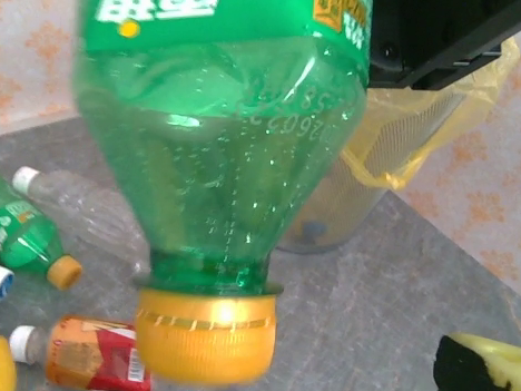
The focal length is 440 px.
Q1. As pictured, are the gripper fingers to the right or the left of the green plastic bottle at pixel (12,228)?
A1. right

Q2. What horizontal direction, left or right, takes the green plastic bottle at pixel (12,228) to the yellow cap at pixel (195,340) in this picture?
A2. right

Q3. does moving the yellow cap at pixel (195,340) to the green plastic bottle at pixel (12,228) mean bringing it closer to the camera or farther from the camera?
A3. farther

